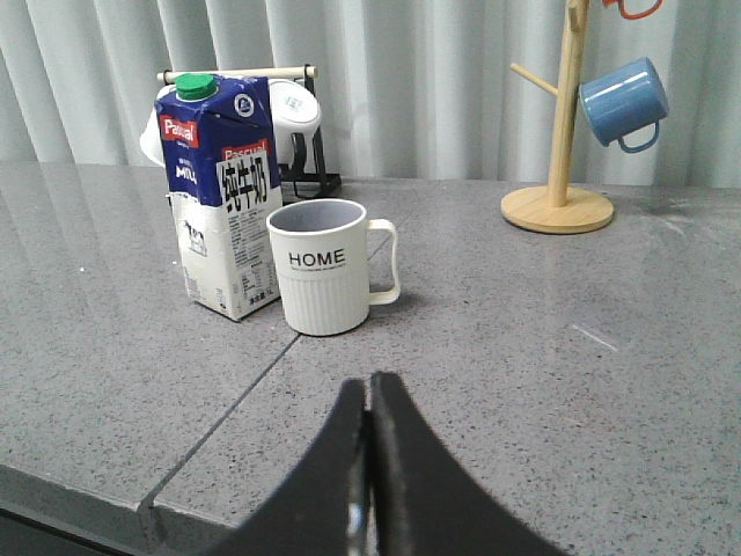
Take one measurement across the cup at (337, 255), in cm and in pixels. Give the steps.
Actual span ~ 11.5 cm
Opposite edges: (326, 199), (351, 327)
Apparent span = sqrt((351 - 326)**2 + (327 - 199)**2) = 130 px
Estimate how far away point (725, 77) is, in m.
0.704
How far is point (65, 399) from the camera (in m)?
0.433
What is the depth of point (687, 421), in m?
0.360
